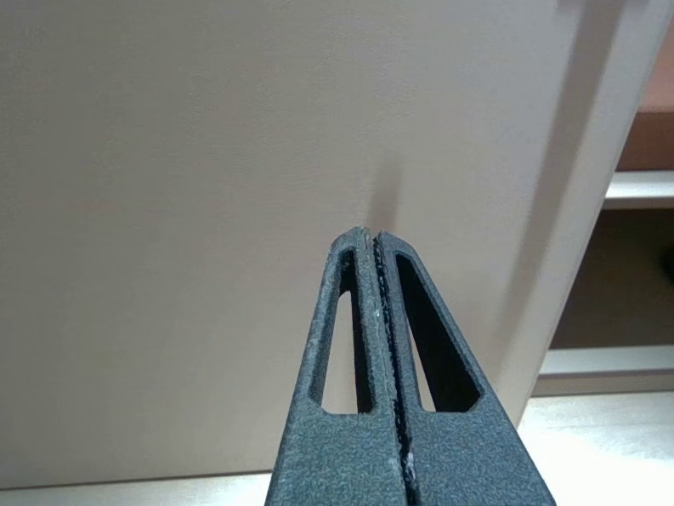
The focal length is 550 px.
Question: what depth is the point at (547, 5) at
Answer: 45.4 centimetres

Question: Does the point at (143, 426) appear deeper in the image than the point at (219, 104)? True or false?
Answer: True

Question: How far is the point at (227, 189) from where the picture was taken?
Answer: 53.4 centimetres

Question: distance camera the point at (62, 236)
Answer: 54.9 centimetres

